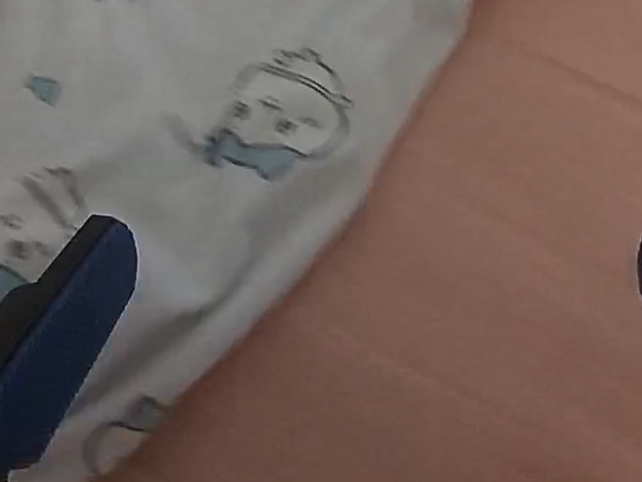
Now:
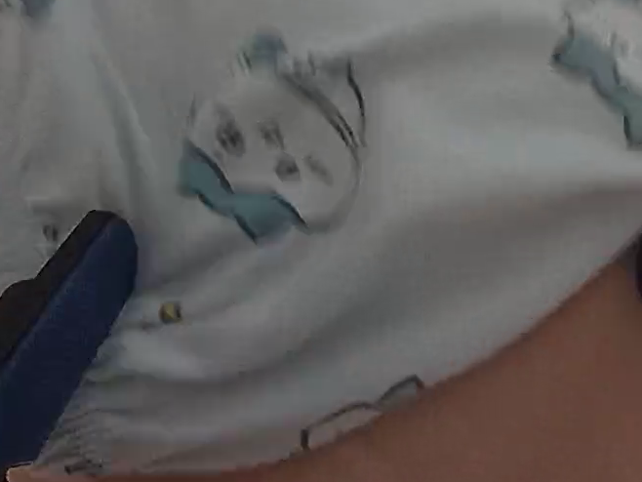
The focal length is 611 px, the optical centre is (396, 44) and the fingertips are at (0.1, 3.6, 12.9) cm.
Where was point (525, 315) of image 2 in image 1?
[229, 338]
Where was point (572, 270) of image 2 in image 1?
[258, 297]
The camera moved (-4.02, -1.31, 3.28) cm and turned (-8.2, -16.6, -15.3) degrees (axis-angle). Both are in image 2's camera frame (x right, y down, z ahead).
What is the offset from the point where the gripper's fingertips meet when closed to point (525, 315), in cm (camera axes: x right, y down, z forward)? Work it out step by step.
Match in image 1: (229, 338)
Lens distortion: too large to triangulate
Estimated depth ~ 11.2 cm
Right of the camera ~ 2.6 cm
Down from the camera ~ 5.4 cm
From the fingertips = (right, down, depth) - fingertips = (2.6, 5.4, 11.2) - (0.1, 3.6, 12.9) = (2.5, 1.8, -1.7) cm
If I closed now, would that point be between the fingertips? maybe
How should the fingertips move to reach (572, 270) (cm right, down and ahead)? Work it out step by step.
Match in image 1: (258, 297)
Lens distortion: too large to triangulate
Estimated depth ~ 11.6 cm
Right of the camera ~ 3.6 cm
Down from the camera ~ 4.7 cm
From the fingertips = (right, down, depth) - fingertips = (3.6, 4.7, 11.6) - (0.1, 3.6, 12.9) = (3.5, 1.1, -1.3) cm
If I closed now, would that point be between the fingertips? maybe
